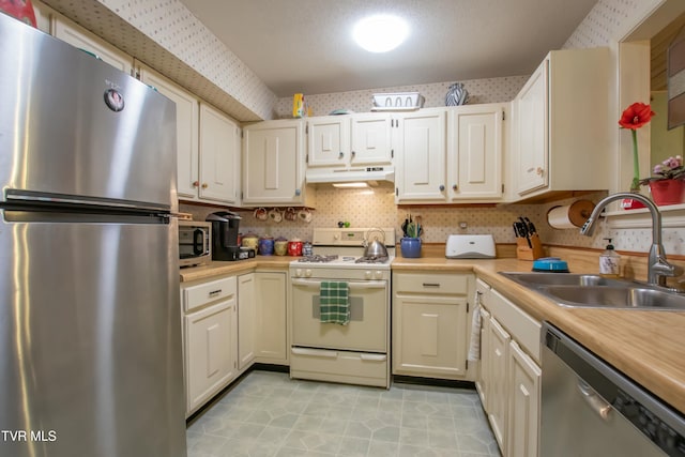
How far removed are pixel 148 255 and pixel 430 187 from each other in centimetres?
194

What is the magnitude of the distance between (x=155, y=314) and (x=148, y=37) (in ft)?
4.27

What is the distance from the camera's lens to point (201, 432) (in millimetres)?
1570

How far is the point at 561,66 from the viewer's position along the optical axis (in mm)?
1531

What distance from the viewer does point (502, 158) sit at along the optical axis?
2.21 metres

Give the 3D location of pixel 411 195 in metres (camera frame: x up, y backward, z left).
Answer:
(0.27, -2.34, -0.56)

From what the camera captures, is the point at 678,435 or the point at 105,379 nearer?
the point at 678,435

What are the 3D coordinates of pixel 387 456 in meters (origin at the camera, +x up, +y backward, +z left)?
(-1.10, -1.41, -0.22)

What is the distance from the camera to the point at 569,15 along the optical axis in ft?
5.68

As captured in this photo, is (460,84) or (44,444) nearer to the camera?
(44,444)

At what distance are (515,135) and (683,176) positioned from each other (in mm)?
1073

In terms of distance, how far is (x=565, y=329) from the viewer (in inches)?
29.6

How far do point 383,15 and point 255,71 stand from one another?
1171 millimetres

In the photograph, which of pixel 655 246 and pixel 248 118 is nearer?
pixel 655 246

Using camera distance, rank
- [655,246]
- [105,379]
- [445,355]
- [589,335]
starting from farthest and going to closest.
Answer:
[445,355] > [655,246] > [105,379] > [589,335]

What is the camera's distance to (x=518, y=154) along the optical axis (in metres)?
2.01

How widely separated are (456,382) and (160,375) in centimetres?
182

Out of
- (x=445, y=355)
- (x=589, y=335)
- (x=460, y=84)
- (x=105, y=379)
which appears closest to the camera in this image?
(x=589, y=335)

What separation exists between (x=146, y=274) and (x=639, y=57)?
2.40m

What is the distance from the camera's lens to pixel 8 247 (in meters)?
0.68

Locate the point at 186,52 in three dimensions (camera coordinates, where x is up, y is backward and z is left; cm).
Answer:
(100, -165, 89)

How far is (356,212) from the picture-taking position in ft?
8.82

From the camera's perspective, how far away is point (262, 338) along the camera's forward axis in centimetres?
221
